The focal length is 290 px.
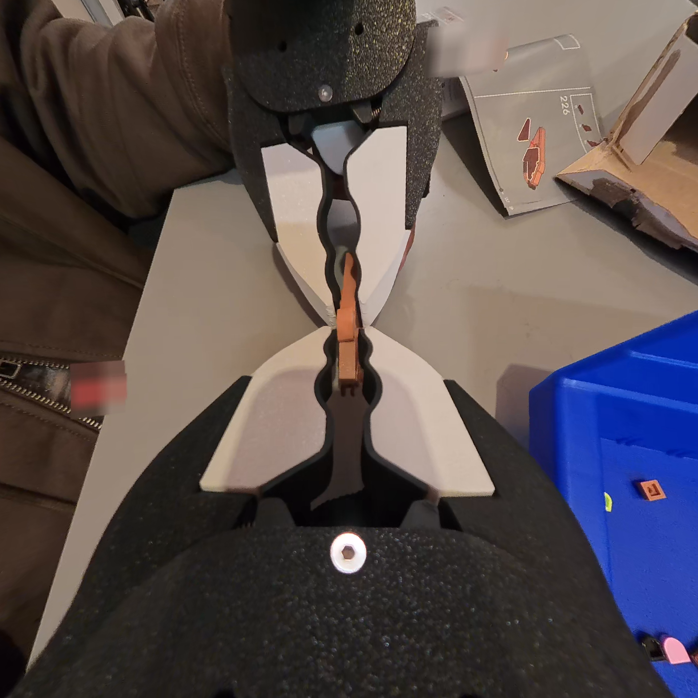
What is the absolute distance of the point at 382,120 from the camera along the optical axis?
0.123m

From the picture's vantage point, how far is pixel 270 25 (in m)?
0.114

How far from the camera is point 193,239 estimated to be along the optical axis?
241 mm

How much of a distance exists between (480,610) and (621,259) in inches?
10.02

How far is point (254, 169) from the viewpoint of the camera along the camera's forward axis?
0.446ft

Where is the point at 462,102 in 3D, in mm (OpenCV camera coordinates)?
(108, -233, 277)

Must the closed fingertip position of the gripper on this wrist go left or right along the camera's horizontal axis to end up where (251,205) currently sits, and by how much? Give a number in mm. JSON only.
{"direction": "left", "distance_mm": 84}

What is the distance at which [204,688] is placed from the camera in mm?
37

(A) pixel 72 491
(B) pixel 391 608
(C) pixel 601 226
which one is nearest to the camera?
(B) pixel 391 608

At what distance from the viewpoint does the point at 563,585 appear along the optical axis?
0.164 ft

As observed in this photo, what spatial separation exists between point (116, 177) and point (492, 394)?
35.9 centimetres

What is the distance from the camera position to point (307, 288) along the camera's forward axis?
15.4 cm

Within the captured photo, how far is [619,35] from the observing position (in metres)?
0.317

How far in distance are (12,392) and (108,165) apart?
204 mm

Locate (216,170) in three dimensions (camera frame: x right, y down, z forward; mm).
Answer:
(-119, -160, 263)

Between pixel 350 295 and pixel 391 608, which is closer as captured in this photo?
pixel 391 608

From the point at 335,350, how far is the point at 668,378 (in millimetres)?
121

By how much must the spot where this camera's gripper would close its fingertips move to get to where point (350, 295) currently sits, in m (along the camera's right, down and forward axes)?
(0.001, -0.020, 0.011)

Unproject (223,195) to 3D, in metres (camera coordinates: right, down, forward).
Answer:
(-0.112, -0.137, 0.261)

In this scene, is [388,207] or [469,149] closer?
[388,207]

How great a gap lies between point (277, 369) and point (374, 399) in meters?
0.034

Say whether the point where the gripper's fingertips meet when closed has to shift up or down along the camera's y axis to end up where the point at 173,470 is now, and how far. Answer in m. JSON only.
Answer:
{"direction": "down", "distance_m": 0.036}

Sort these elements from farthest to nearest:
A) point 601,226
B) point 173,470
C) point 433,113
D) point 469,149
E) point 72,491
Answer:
1. point 469,149
2. point 601,226
3. point 72,491
4. point 433,113
5. point 173,470

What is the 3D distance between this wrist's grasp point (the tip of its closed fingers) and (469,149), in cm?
23.3

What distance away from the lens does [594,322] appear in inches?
7.33

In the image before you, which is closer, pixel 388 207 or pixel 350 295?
pixel 388 207

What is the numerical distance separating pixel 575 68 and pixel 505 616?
38.3cm
